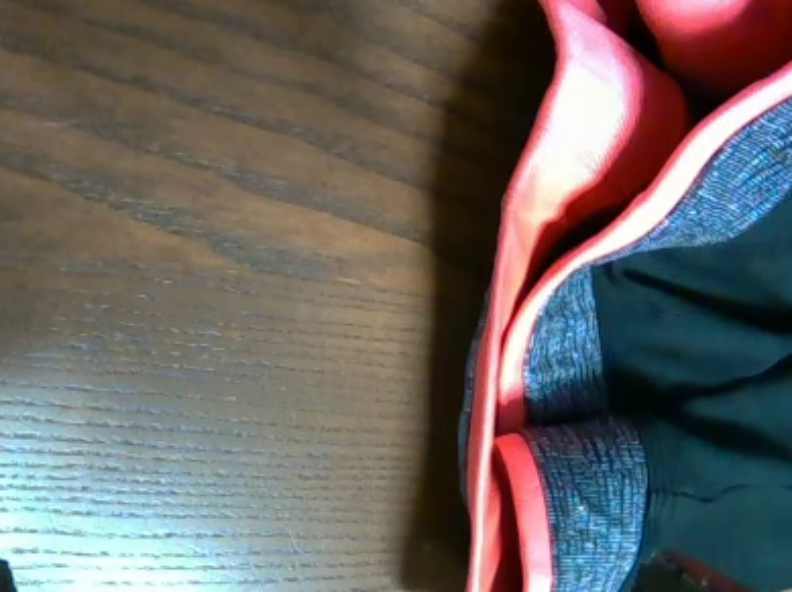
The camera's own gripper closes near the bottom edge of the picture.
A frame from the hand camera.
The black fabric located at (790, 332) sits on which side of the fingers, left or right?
right
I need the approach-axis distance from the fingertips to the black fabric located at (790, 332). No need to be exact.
~14 centimetres
